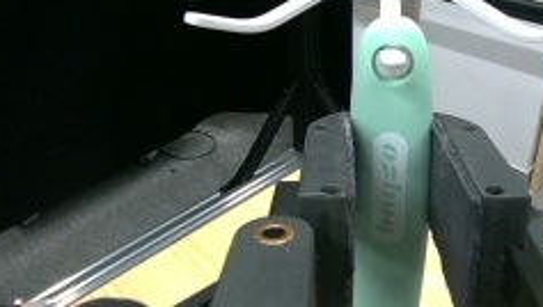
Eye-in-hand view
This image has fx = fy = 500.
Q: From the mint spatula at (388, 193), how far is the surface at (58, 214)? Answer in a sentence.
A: The surface at (58, 214) lies at a distance from the mint spatula at (388, 193) of about 177.4 cm.
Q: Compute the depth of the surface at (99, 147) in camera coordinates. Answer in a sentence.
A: The camera sees the surface at (99, 147) at a depth of 166.5 cm.
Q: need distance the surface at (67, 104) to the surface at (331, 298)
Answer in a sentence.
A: distance from the surface at (67, 104) to the surface at (331, 298) is roughly 156.5 cm
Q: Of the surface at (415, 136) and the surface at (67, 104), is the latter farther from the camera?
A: yes
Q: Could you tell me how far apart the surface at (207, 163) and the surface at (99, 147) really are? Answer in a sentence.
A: A straight line from the surface at (207, 163) to the surface at (99, 147) would be 39.2 cm long.
